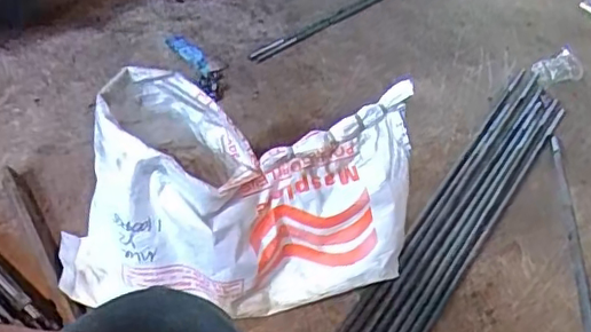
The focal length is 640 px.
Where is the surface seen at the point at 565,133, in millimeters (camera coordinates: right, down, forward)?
(502, -61, 1189)

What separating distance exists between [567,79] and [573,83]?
0.01 meters

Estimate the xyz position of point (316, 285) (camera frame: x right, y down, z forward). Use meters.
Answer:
(0.029, 0.163, 0.866)

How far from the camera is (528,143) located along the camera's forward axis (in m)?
1.17

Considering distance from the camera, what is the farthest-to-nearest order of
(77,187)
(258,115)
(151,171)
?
(258,115), (77,187), (151,171)

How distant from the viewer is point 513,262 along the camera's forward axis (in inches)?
38.47

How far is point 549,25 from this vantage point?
1.48 m

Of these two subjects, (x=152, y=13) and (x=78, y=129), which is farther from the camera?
(x=152, y=13)

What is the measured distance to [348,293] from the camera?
893 mm

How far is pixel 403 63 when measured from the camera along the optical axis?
129.4 cm

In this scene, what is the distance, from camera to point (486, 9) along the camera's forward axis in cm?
149.9

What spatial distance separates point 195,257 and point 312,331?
0.21 meters

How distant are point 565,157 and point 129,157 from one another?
0.78 meters

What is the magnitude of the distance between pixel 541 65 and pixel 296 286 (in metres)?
0.77

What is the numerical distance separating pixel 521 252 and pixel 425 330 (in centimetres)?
23.0

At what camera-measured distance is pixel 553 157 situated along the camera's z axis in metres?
1.11

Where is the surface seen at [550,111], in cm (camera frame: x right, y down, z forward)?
(48.7, -10.4, 122.3)

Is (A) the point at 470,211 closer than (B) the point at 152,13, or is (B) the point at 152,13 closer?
(A) the point at 470,211

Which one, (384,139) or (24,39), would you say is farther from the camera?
(24,39)

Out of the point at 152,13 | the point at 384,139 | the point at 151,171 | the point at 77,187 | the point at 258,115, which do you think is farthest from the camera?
the point at 152,13

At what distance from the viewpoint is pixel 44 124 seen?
1.13m

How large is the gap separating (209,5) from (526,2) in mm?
748

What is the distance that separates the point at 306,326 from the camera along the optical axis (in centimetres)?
87.6
